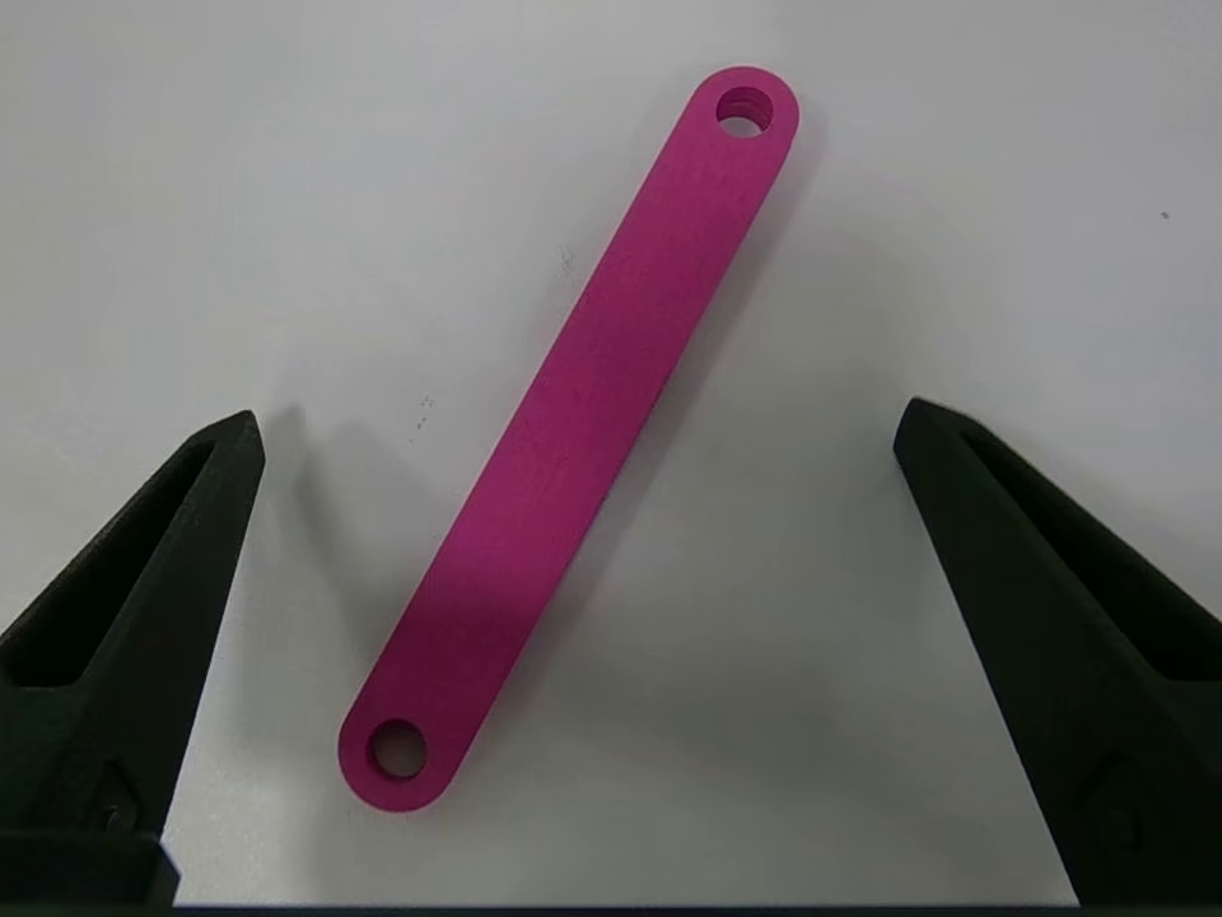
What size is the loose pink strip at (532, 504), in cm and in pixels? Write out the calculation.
True size ≈ 12.9 cm
Edges: (368, 804), (771, 72)
Size in pixels = √((771 - 368)² + (804 - 72)²) = 836 px
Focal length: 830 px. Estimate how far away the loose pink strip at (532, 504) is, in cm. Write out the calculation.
Distance from the camera = focal length × true size / size in pixels = 830 × 12.9 / 836 = 12.8 cm
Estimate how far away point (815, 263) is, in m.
0.137
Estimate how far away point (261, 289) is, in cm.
14.4
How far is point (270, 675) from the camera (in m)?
0.131
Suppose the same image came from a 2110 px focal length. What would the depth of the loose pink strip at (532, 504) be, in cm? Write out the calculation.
Distance from the camera = focal length × true size / size in pixels = 2110 × 12.9 / 836 = 32.6 cm
